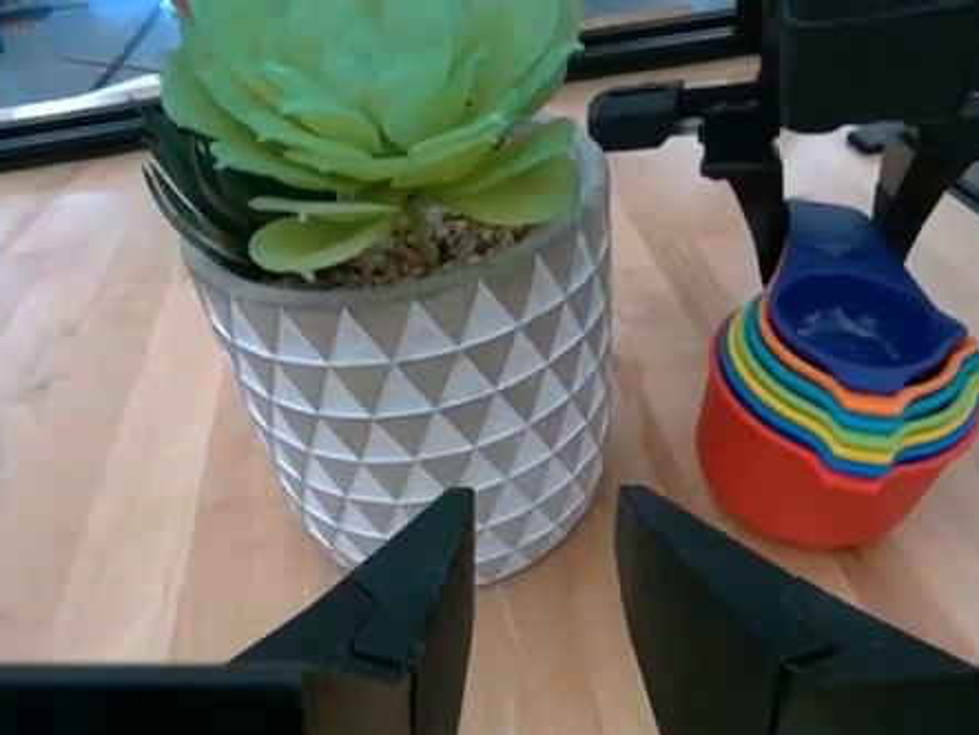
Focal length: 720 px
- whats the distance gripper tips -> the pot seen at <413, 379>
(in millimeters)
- approximately 84 mm
